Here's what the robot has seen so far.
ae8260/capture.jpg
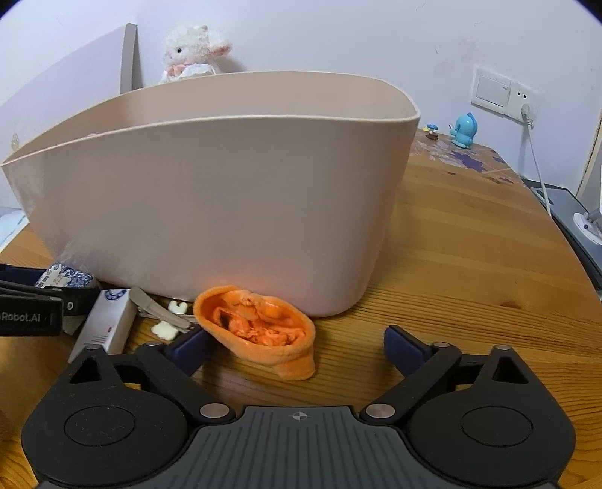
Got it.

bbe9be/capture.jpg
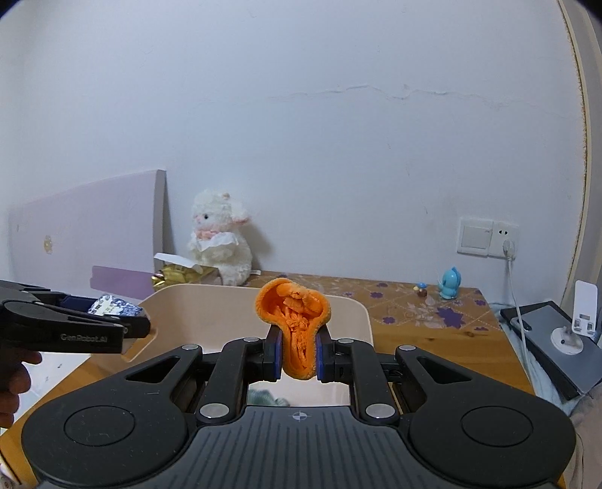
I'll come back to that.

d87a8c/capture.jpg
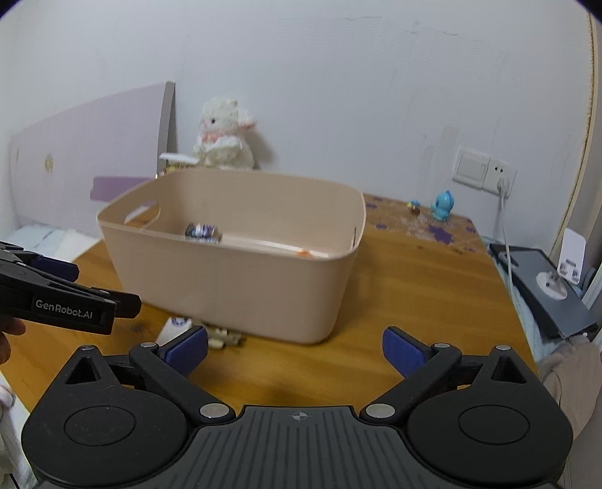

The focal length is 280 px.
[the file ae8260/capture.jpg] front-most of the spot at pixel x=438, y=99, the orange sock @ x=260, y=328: the orange sock @ x=260, y=328
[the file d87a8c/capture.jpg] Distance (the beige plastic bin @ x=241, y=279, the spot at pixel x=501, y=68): 73 cm
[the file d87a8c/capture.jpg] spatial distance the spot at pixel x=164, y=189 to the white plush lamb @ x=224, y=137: 28 cm
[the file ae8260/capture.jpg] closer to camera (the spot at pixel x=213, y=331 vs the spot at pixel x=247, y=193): the spot at pixel x=247, y=193
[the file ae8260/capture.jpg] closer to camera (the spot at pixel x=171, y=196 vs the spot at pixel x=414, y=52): the spot at pixel x=171, y=196
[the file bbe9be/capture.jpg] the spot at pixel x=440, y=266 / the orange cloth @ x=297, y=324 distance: 61 cm
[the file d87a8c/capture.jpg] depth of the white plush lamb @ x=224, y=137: 60 cm
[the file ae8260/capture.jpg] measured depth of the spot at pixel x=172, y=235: 12 cm
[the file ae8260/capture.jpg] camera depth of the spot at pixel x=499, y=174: 37 cm
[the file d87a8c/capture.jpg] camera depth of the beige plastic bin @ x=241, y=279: 24 cm
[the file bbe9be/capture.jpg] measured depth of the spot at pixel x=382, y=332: 48 cm
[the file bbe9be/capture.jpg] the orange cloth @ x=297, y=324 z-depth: 12 cm
